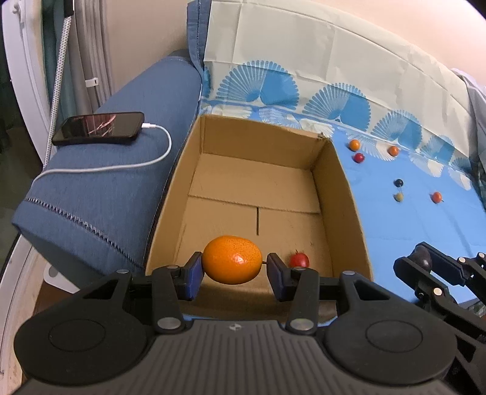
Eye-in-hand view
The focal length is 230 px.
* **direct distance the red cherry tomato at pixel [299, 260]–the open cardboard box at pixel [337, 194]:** 142 mm
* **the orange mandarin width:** 37 mm
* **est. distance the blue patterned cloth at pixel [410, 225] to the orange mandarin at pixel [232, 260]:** 594 mm
